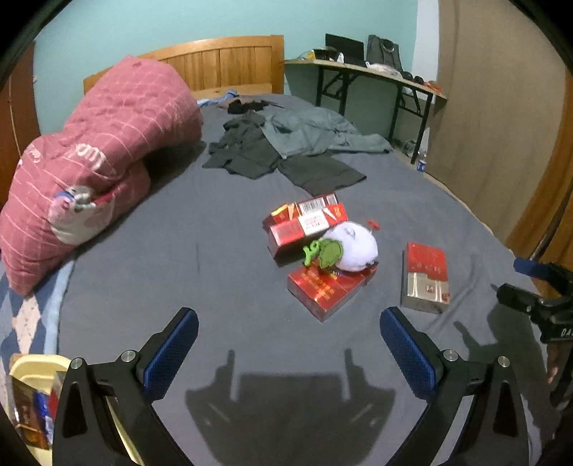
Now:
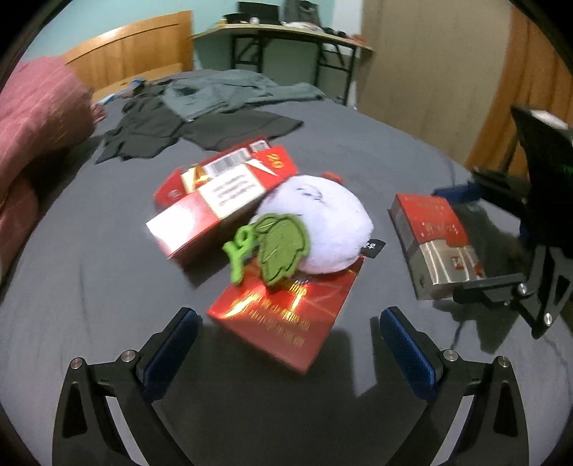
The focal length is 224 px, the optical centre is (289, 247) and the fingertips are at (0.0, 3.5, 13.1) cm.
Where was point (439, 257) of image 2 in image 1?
[416, 282]
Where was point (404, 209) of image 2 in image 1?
[408, 251]
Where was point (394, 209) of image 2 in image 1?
[405, 250]
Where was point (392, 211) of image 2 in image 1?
[404, 251]
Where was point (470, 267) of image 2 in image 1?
[439, 293]
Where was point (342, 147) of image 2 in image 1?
[388, 202]
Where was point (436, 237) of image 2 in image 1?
[421, 271]
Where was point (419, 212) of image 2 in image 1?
[417, 255]
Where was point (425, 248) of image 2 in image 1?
[411, 275]
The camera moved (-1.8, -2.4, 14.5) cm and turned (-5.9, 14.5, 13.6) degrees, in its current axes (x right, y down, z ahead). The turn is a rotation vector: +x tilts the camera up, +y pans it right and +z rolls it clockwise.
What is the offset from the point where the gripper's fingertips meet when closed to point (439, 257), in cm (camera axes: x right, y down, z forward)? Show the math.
In image 1: (416, 282)
Lens distortion: noticeable, but triangulation still works here
Without the rotation = (416, 282) rotated by (5.9, -14.5, -13.6) degrees = (351, 235)
Disparity in x = 351 - 439 = -88 px
Pixels from centre = 351 - 289 = 62 px
Depth = (focal length * move right - pixels from centre * move ahead) / disparity = (224 * (-1.8) - 62 * 14.5) / (-88) = (-403.2 - 899) / (-88) = -1302.2 / (-88) = 14.8 cm
Right of the camera ~ 11.9 cm
Down from the camera ~ 0.7 cm
Offset = (right, down, depth) - fingertips = (11.9, 0.7, 14.8) - (0.0, 3.5, 13.1) = (11.9, -2.8, 1.7) cm
Between the fingers? no
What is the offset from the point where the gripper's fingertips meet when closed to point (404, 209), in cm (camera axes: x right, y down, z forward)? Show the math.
In image 1: (408, 251)
Lens distortion: noticeable, but triangulation still works here
Without the rotation = (408, 251) rotated by (5.9, -14.5, -13.6) degrees = (339, 209)
Disparity in x = 339 - 404 = -65 px
Pixels from centre = 339 - 289 = 50 px
Depth = (focal length * move right - pixels from centre * move ahead) / disparity = (224 * (-1.8) - 50 * 14.5) / (-65) = (-403.2 - 725) / (-65) = -1128.2 / (-65) = 17.4 cm
Right of the camera ~ 10.0 cm
Down from the camera ~ -3.3 cm
Offset = (right, down, depth) - fingertips = (10.0, -3.3, 17.4) - (0.0, 3.5, 13.1) = (10.0, -6.8, 4.3) cm
Between the fingers? no
